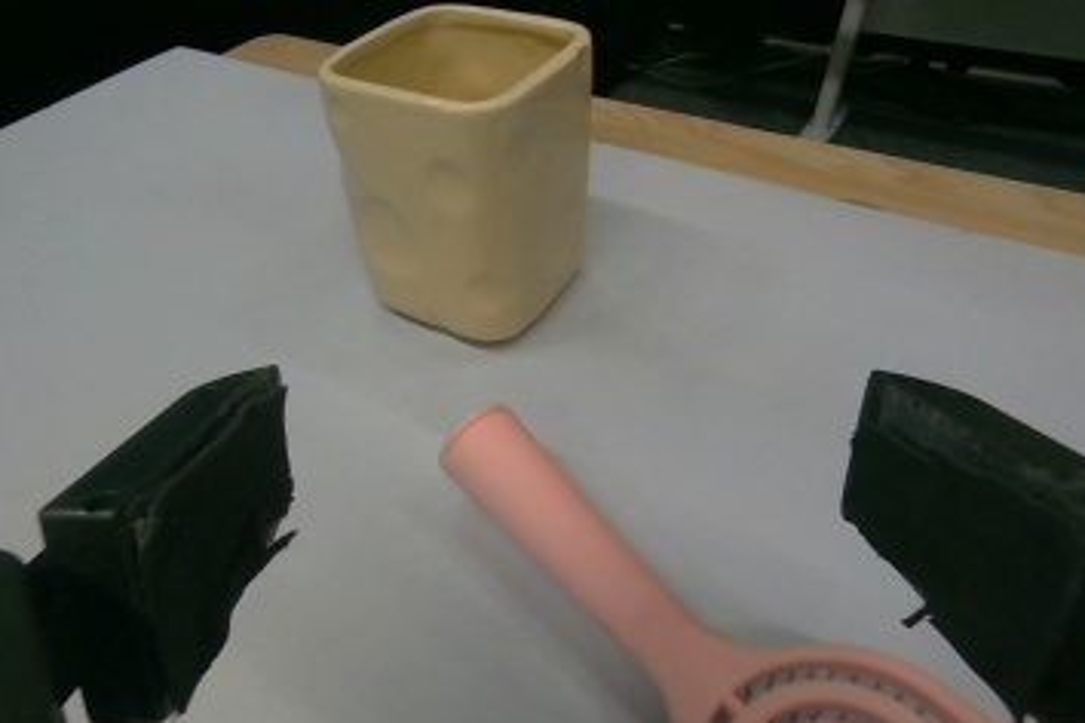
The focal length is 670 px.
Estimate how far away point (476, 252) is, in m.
0.248
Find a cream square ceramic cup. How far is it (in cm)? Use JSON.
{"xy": [464, 170], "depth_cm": 22.3}
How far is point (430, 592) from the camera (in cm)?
21.5
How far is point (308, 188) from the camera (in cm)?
39.2
